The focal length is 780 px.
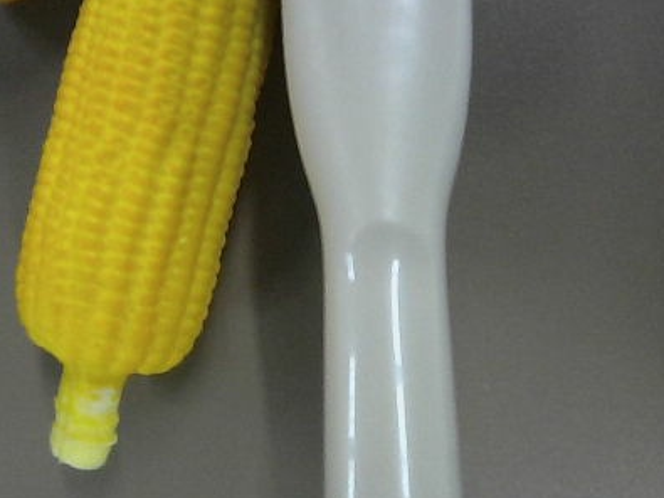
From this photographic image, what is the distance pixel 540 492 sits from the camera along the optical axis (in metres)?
0.233

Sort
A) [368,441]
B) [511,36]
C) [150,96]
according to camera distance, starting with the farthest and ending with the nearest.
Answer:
[511,36], [150,96], [368,441]

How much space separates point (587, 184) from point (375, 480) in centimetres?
12.8

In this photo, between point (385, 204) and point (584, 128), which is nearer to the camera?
point (385, 204)

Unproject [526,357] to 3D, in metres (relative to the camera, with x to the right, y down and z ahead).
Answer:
(0.057, 0.032, 0.229)

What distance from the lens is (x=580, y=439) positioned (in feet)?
0.758

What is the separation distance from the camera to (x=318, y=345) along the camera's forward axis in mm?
231

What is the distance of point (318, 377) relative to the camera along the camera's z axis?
0.760ft

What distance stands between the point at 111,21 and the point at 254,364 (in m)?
0.104

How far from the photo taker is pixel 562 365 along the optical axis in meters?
0.229

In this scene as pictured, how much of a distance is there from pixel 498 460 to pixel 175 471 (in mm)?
98

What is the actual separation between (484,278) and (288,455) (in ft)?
0.260

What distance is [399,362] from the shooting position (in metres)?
0.134

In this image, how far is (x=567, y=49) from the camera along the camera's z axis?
0.221 meters

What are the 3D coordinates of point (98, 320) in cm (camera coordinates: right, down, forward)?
(-5.7, 1.8, 19.0)

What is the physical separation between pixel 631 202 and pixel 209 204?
12.0 cm

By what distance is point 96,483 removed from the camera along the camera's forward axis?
0.236 metres

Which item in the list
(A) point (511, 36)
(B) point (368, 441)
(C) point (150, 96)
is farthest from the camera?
(A) point (511, 36)

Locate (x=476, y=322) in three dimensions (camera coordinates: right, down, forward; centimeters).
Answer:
(4.3, 2.2, 22.9)

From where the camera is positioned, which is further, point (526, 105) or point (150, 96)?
point (526, 105)

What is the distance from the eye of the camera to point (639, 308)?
0.746ft

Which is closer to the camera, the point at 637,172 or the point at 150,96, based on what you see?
the point at 150,96

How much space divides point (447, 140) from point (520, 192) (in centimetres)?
8.9
